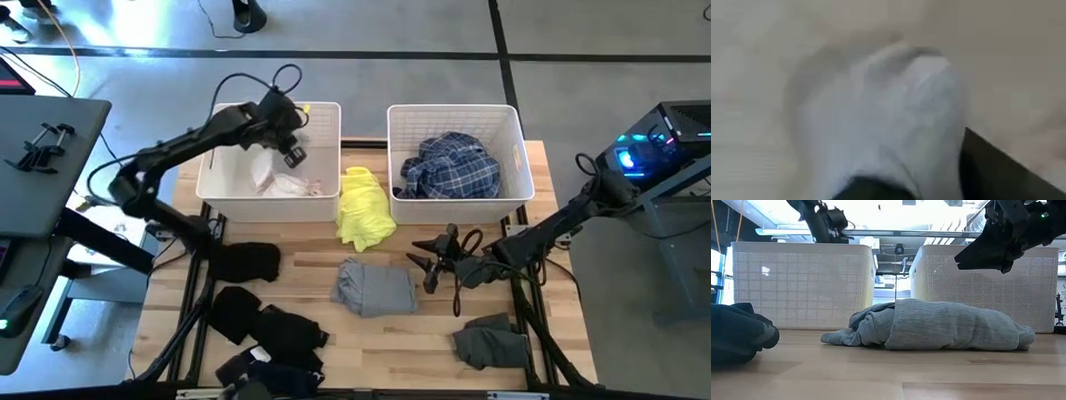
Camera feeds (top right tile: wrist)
Question: Please report the distance between the lens and point x=931, y=126. No need to be exact.
Answer: Around 0.09 m

Question: From this vantage point, how far off is point x=955, y=34? No need to be exact.
Answer: Around 0.27 m

Question: Of point x=1065, y=72 and the white garment at x=894, y=128, which one is farther from the camera?
Answer: Point x=1065, y=72

Question: Is point x=1039, y=43 in excess of 0.2 m from the lens? True or false?
Answer: True

Question: I'd like the distance from the camera to point x=1037, y=31. No need to be exact.
Answer: Around 0.26 m

Question: Estimate how far the white garment at x=894, y=128 lies from point x=931, y=126 in the physical scene. No need to be exact.
Answer: Around 0.01 m

Question: Along the viewing direction, how far away is point x=957, y=148? No need to be exact.
Answer: Around 0.09 m

